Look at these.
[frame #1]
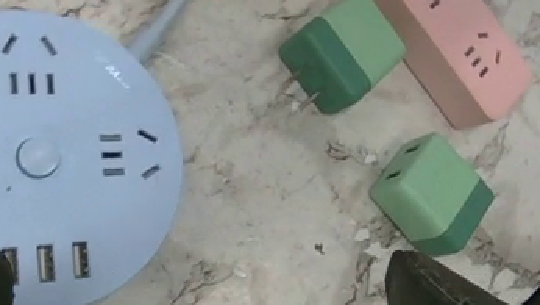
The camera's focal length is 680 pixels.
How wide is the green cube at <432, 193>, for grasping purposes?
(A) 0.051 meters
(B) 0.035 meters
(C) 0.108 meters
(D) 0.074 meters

A

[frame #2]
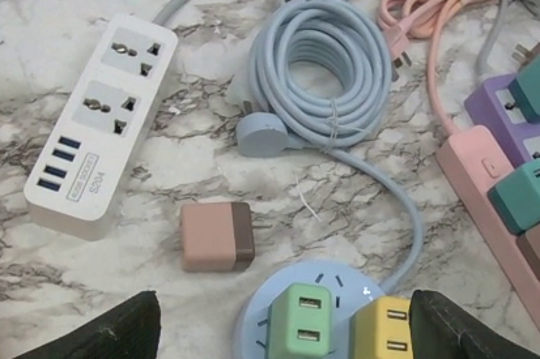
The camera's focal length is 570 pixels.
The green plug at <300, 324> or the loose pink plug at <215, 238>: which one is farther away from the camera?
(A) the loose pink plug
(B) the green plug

A

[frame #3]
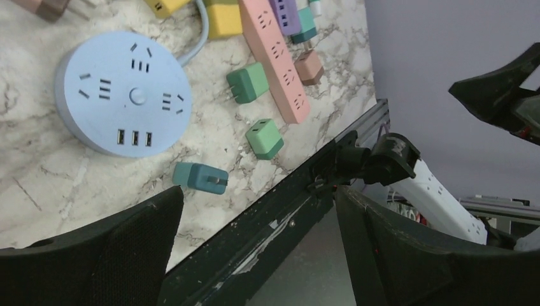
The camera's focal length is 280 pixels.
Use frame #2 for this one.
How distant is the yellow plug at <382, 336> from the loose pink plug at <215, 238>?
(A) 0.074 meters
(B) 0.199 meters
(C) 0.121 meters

C

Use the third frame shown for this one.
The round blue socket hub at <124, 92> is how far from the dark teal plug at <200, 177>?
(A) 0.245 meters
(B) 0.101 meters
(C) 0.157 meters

B

